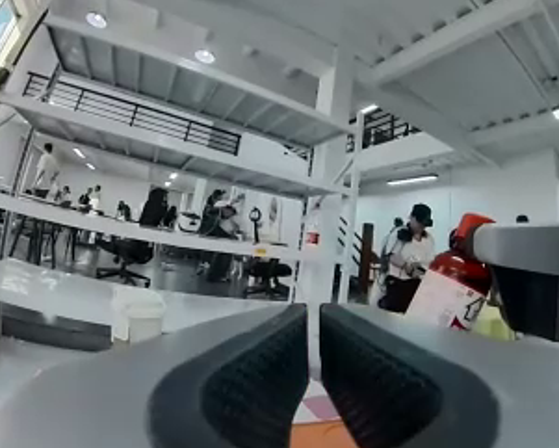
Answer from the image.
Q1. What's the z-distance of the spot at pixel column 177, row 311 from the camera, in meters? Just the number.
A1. 1.51

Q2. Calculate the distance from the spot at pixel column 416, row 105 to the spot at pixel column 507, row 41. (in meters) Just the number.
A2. 1.25

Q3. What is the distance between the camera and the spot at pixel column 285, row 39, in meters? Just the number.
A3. 2.02

